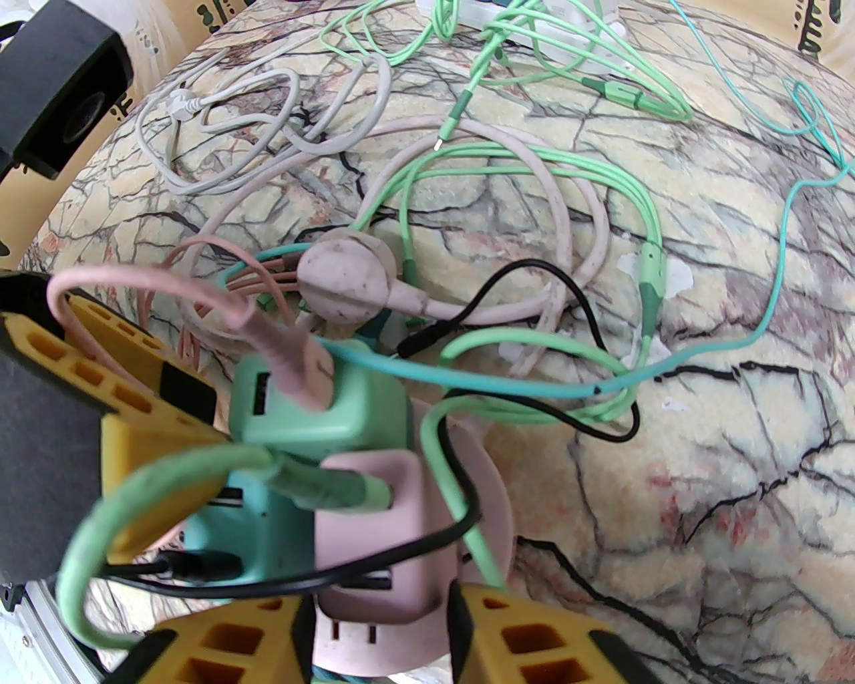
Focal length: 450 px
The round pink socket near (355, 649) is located 3.8 centimetres from the end effector's fingertips.
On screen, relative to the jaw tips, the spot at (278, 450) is higher.
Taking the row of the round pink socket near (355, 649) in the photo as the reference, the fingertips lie above it.
